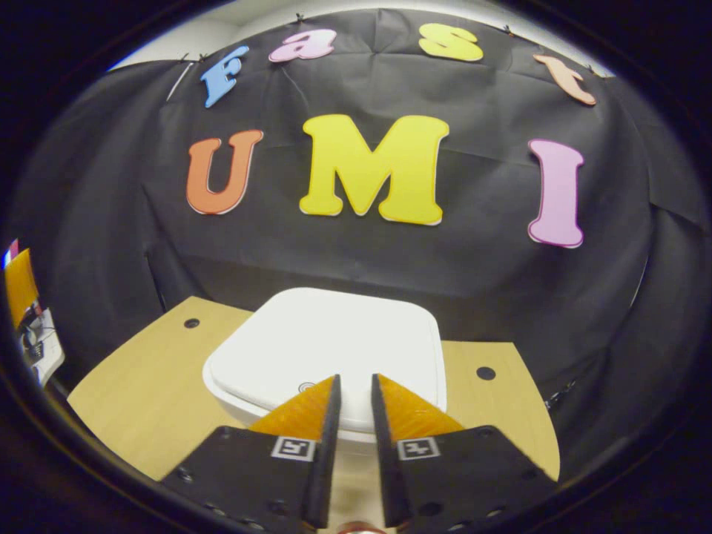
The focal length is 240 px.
Q: what depth is the surface at x=420, y=110 at
No need to be exact. Answer in a sentence.
A: The distance from the camera to the surface at x=420, y=110 comes out to 43 centimeters.
Q: What's the depth of the garbage bin at x=325, y=348 in this frame? No need to be exact. Answer in a sentence.
A: From the lens, the garbage bin at x=325, y=348 is about 19 centimeters away.
Q: how far the garbage bin at x=325, y=348 from the surface at x=543, y=341
No need to be exact. Answer in a sentence.
A: The distance separating the garbage bin at x=325, y=348 and the surface at x=543, y=341 is roughly 70 centimeters.
Q: Tell me: the surface at x=543, y=341 or the surface at x=193, y=237, which is nearer the camera? Answer in a sentence.
A: In the comparison between the surface at x=543, y=341 and the surface at x=193, y=237, the closer to the camera is the surface at x=543, y=341.
Q: I'd like the distance from the camera to the surface at x=199, y=322. No need to be exact. Answer in a sentence.
A: The surface at x=199, y=322 has a depth from the camera of 58 centimeters.
Q: Which is the closer of the two, the surface at x=437, y=299 or the surface at x=437, y=173? Answer in a sentence.
A: Of the surface at x=437, y=299 and the surface at x=437, y=173, the lower depth value goes to the surface at x=437, y=173.
Q: How long would a straight line from the surface at x=193, y=237 to the surface at x=199, y=322 be? No need to be exact. Answer in a sentence.
A: The vector from the surface at x=193, y=237 to the surface at x=199, y=322 has a length of 32 centimeters.
Q: Compute the norm of the vector from the surface at x=437, y=299 to the surface at x=437, y=173. No need to be exact. Answer in a sentence.
A: Taking depth into account, the surface at x=437, y=299 and the surface at x=437, y=173 are 34 centimeters apart.
